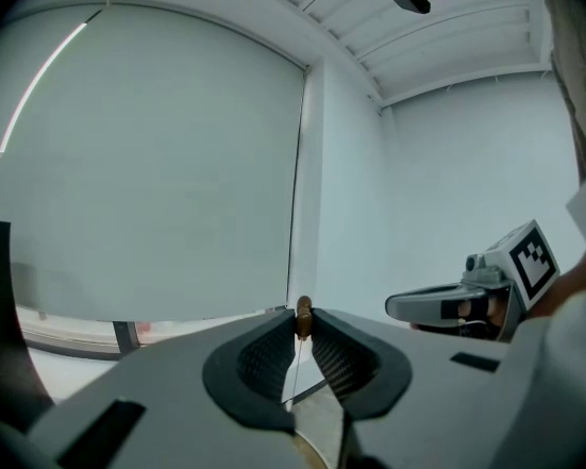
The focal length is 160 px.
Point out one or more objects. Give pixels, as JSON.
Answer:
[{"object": "wide window blind", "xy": [155, 174]}]

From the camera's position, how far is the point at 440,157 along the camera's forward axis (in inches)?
41.03

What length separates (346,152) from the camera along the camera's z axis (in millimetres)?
982

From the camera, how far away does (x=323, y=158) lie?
84.9 centimetres

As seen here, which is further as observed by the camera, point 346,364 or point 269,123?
point 269,123

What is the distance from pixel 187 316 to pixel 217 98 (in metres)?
1.093

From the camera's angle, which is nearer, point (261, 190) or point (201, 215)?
point (201, 215)

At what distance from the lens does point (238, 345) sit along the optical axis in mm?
63

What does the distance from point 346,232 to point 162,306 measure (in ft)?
3.392

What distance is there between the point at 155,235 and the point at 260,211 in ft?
1.643

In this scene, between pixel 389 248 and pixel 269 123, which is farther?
pixel 389 248

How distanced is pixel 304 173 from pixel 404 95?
5.213 ft

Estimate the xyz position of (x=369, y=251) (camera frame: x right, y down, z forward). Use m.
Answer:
(0.583, 0.132, 1.144)

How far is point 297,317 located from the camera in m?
0.104

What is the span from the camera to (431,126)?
107.3 cm

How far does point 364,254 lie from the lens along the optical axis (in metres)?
1.099

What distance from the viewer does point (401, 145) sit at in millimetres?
1325

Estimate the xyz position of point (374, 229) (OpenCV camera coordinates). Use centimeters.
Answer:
(66.0, -4.2, 120.1)
